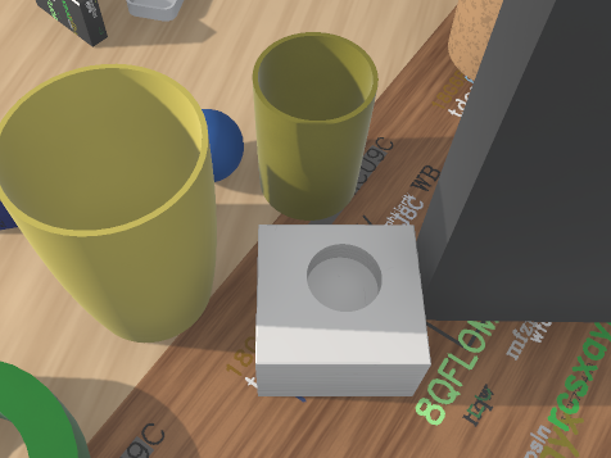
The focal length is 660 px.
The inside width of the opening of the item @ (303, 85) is 5 centimetres.
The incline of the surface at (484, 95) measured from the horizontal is 90 degrees.
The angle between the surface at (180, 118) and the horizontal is 89 degrees.
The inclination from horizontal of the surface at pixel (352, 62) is 89 degrees.
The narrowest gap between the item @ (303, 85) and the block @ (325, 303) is 3 centimetres.
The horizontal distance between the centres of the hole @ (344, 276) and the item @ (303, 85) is 8 centimetres.
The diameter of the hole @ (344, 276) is 3 centimetres.
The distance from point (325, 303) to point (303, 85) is 12 centimetres.
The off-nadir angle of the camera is 31 degrees.
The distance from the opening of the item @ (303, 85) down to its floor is 8 centimetres.
